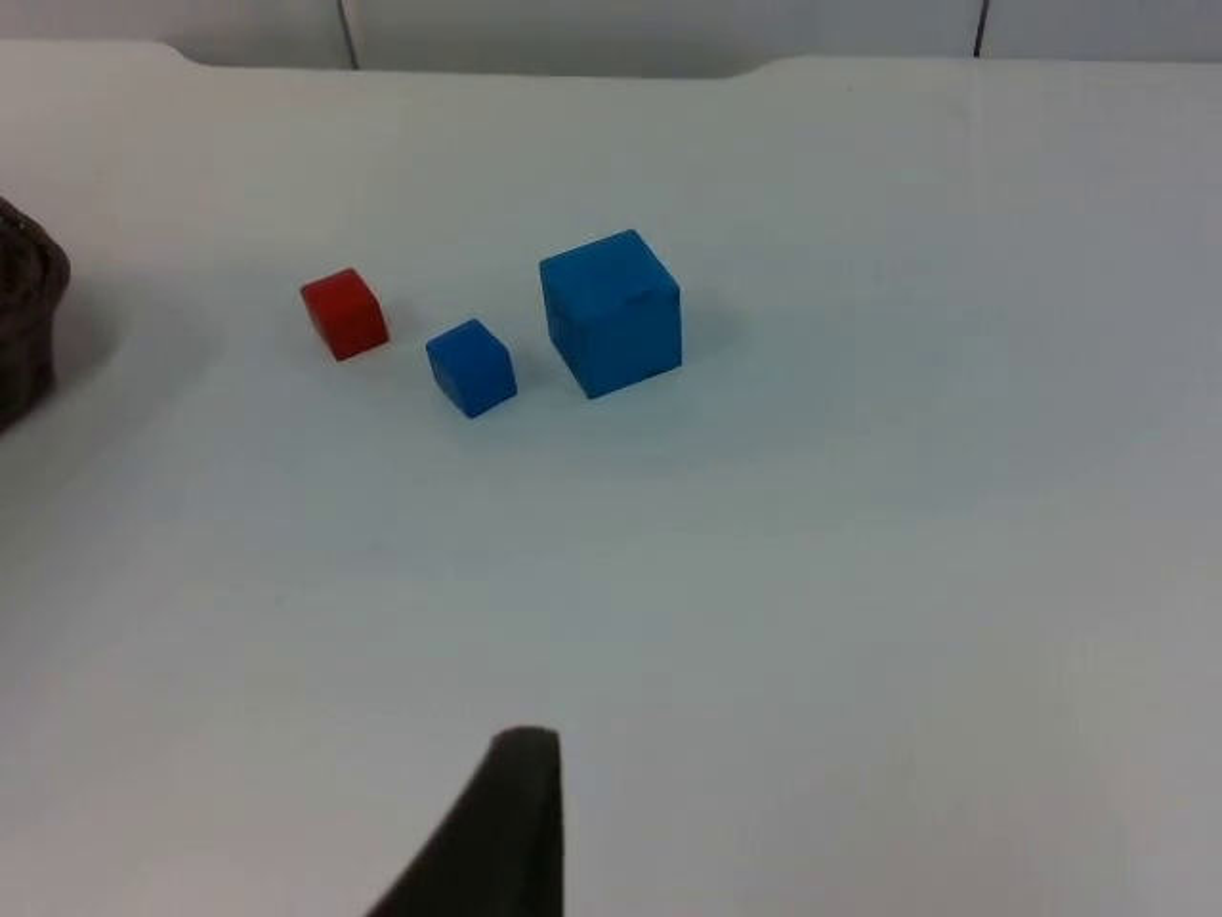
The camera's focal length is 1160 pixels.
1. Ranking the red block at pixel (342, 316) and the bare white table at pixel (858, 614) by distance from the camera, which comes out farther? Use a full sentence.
Of the red block at pixel (342, 316) and the bare white table at pixel (858, 614), the one farther from the camera is the red block.
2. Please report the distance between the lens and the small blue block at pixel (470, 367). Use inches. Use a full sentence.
In camera coordinates, the small blue block at pixel (470, 367) has a depth of 20.7 in.
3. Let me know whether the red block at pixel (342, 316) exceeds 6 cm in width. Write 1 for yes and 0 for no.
0
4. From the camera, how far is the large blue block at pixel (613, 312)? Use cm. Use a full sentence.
From the lens, the large blue block at pixel (613, 312) is about 51.3 cm away.
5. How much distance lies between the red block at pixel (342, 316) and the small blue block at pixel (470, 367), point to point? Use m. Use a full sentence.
The red block at pixel (342, 316) and the small blue block at pixel (470, 367) are 0.077 m apart.
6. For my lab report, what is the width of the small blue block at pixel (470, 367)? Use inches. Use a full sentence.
In reality, the small blue block at pixel (470, 367) is 1.5 in wide.
